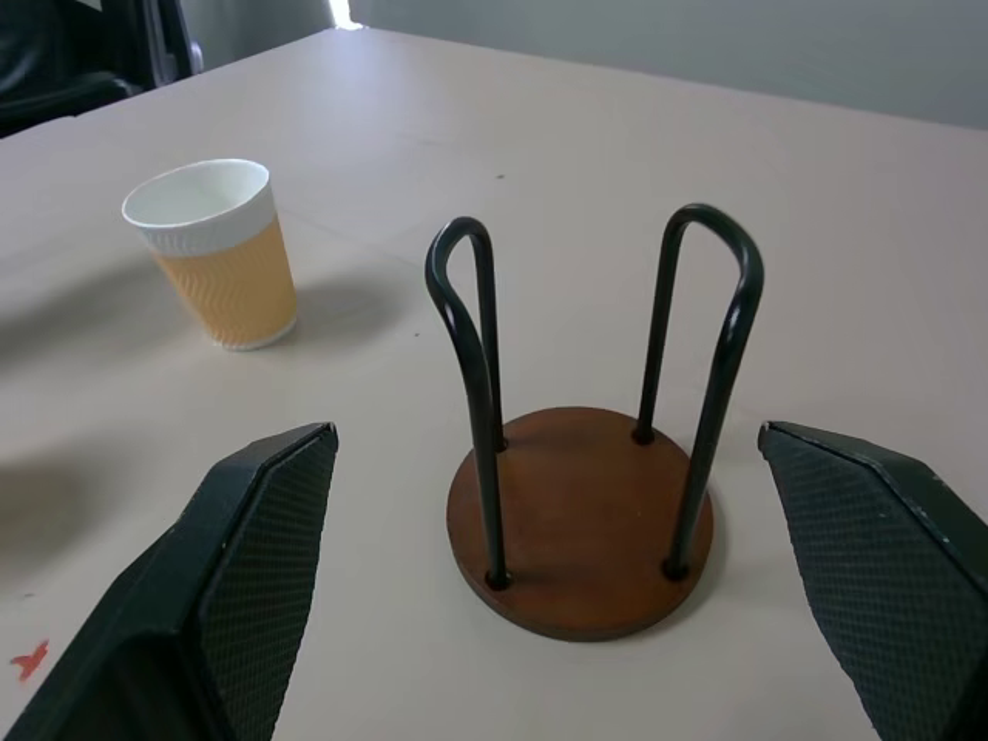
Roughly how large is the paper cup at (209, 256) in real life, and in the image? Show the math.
Physical span ~ 10.3 cm
Endpoints: (190, 166), (230, 350)
Span in the image = sqrt((230 - 190)**2 + (350 - 166)**2) = 188 px
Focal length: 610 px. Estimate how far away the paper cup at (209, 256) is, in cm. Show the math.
Depth = focal length * physical span / span in the image = 610 * 10.3 / 188 = 33.4 cm
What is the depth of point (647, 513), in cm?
24.0
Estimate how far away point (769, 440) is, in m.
0.103
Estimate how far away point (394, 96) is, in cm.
63.2
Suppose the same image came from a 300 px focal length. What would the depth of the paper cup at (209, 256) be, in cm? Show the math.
Depth = focal length * physical span / span in the image = 300 * 10.3 / 188 = 16.4 cm
